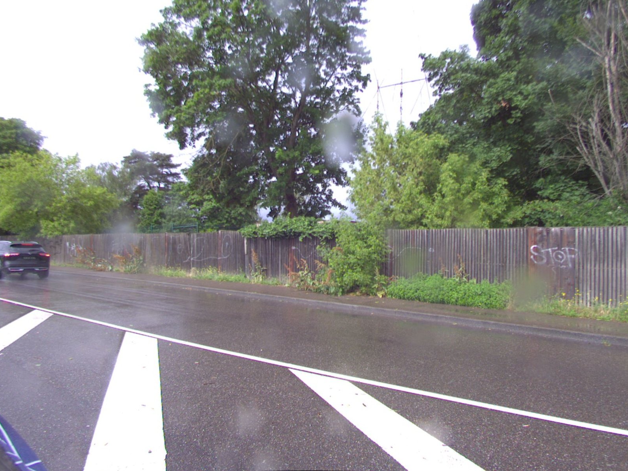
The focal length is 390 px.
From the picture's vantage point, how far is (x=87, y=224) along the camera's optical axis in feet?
106

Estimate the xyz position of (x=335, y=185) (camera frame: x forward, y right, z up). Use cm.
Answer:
(2972, 165, 369)

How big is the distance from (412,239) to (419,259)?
0.63m

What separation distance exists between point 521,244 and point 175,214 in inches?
2510

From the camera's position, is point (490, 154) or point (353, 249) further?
point (490, 154)

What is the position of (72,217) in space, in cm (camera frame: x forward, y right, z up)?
(3059, -1889, 140)

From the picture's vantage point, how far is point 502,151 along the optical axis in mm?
13202

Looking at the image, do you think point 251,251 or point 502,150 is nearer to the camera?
point 502,150

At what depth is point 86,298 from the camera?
11.1 metres

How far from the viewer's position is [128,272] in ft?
67.3

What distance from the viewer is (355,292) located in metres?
12.6

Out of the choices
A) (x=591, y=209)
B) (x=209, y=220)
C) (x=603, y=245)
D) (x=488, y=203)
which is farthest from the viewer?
(x=209, y=220)

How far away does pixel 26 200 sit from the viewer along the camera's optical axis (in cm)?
2764

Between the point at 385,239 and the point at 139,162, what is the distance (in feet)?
244

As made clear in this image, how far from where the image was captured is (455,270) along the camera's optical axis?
11.1 meters

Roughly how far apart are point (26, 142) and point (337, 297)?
37986mm

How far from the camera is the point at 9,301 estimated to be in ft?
34.6

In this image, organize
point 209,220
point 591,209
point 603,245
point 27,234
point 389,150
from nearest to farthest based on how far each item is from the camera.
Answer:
point 603,245, point 591,209, point 389,150, point 27,234, point 209,220

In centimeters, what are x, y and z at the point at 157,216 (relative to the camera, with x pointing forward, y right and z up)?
(6918, -2776, 337)

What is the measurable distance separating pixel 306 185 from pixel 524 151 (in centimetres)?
1526

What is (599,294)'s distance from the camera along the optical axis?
915cm

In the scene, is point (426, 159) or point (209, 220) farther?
point (209, 220)

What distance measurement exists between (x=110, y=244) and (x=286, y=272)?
1344 cm
